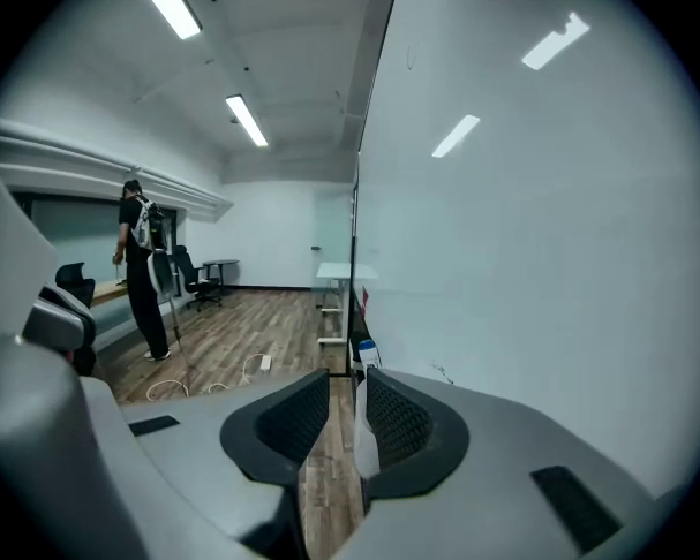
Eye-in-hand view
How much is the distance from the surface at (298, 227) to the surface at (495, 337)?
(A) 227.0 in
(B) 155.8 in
B
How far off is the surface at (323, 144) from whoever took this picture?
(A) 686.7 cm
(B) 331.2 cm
B
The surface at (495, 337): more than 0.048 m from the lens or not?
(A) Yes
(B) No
A
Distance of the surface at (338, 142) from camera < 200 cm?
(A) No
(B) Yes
A
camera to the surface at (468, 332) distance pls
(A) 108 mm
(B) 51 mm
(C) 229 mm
A
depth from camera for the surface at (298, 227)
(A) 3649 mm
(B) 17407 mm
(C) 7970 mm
A
